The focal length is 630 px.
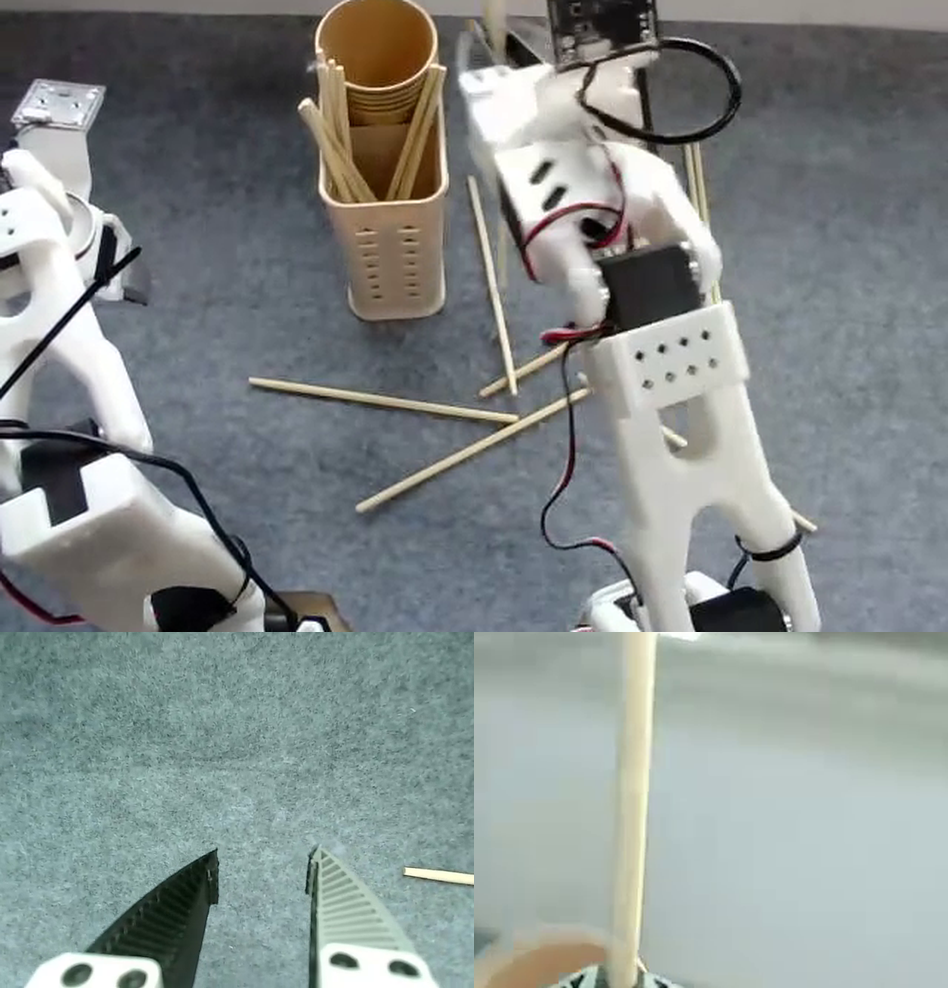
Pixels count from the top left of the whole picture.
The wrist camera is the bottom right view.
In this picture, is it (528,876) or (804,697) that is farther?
(528,876)

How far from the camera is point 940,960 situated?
16.89 inches

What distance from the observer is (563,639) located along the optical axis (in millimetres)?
368

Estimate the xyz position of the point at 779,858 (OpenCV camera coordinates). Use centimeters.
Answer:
(4.6, 3.3, 42.7)

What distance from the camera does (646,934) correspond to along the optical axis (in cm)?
49.0

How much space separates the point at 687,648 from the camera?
0.35 metres

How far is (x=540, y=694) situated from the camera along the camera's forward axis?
0.41 m

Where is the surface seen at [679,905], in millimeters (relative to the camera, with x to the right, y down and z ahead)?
(-23, 71, 469)

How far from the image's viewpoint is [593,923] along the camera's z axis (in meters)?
0.50

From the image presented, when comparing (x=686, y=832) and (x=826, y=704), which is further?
(x=686, y=832)

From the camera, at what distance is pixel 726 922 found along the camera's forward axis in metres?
0.46

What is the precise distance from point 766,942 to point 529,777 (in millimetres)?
208

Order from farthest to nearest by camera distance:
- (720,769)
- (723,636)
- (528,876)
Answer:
(528,876) → (720,769) → (723,636)

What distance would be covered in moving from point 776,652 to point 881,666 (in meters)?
0.05

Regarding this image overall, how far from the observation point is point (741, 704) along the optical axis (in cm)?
38.3

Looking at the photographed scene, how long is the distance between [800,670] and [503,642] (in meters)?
0.18

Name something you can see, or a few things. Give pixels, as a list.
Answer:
- pale wooden chopstick [632, 732]

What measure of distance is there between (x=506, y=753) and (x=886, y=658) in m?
0.26
